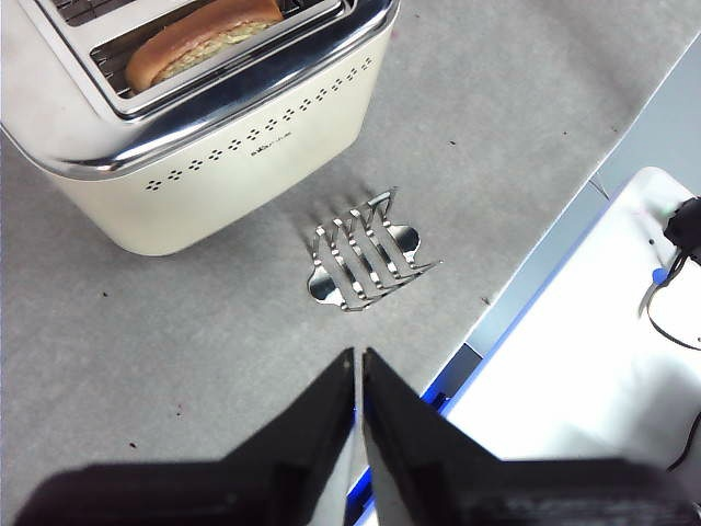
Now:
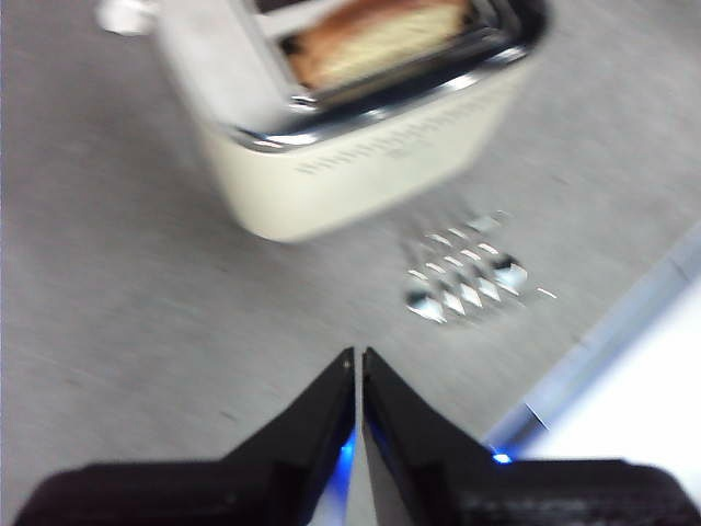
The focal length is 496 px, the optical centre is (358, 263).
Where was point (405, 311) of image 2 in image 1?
[309, 302]
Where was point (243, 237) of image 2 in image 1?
[125, 253]
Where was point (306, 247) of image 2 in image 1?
[196, 253]
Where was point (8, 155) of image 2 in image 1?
out of view
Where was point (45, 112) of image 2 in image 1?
out of view
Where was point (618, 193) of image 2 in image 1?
[511, 147]
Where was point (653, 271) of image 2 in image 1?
[552, 220]
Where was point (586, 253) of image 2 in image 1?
[486, 213]
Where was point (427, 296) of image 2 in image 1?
[330, 282]
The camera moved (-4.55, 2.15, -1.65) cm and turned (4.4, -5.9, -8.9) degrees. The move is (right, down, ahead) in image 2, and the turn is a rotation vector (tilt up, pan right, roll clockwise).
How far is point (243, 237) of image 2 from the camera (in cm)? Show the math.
Match in image 1: (125, 253)
Lens distortion: small
With the camera's turn undone = (125, 253) rotated by (-4.4, 5.9, 8.9) degrees = (186, 260)
Parallax in x = 186 − 243 = -57 px
Pixels from centre = 186 − 358 = -172 px
Depth = (focal length × move right − pixels from centre × move ahead) ÷ parallax = (496 × (-4.55) − (-172) × (-1.65)) ÷ (-57) = (-2256.8 − 283.8) ÷ (-57) = -2540.6 ÷ (-57) = 44.6 cm
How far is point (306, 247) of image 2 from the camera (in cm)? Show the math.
Match in image 1: (196, 253)
Lens distortion: small
With the camera's turn undone = (196, 253) rotated by (-4.4, 5.9, 8.9) degrees = (251, 270)
Parallax in x = 251 − 306 = -55 px
Pixels from centre = 251 − 358 = -107 px
Depth = (focal length × move right − pixels from centre × move ahead) ÷ parallax = (496 × (-4.55) − (-107) × (-1.65)) ÷ (-55) = (-2256.8 − 176.55) ÷ (-55) = -2433.35 ÷ (-55) = 44.2 cm
